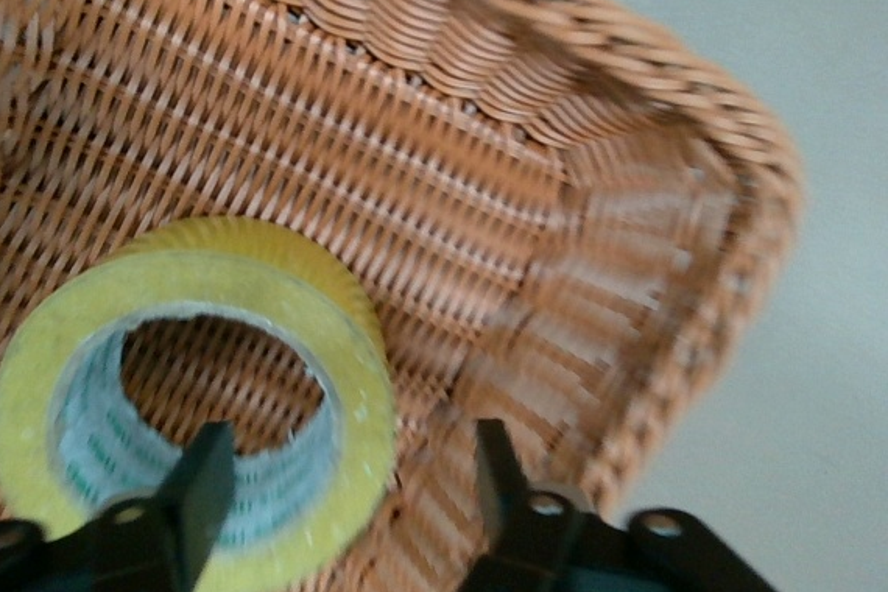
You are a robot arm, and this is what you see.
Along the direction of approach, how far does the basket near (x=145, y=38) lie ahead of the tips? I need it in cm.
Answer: 3.4 cm
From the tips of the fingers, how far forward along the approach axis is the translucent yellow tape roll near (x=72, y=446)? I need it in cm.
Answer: 1.3 cm
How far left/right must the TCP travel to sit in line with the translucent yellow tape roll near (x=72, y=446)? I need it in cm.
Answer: left: 8.4 cm
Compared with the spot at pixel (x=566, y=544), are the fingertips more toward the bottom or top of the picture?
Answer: top
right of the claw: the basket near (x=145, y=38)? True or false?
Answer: false
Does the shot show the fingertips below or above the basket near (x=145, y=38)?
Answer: below
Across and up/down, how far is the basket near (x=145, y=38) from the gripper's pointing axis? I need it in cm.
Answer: left: 6.5 cm / up: 11.5 cm
